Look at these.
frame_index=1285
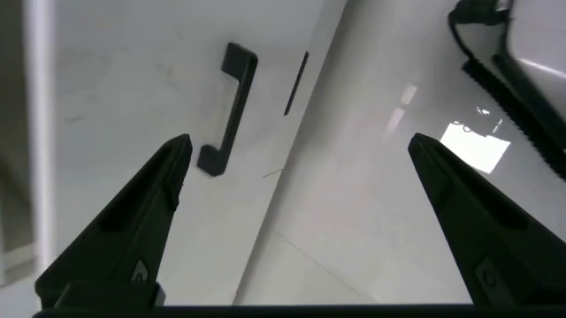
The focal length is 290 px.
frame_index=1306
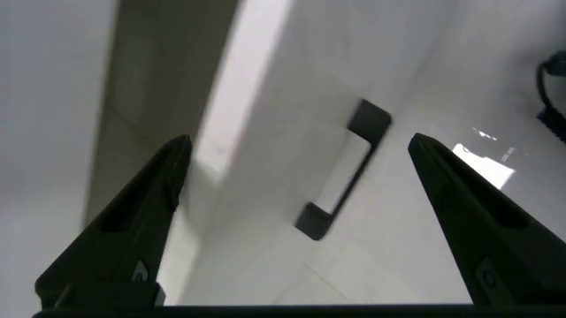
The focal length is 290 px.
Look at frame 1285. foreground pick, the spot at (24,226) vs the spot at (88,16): The spot at (88,16)
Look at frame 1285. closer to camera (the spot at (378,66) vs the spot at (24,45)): The spot at (24,45)
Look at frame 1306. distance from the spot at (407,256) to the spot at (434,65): 37.9 cm
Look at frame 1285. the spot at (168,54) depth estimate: 24.0 cm
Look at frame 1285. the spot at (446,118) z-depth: 51.2 cm
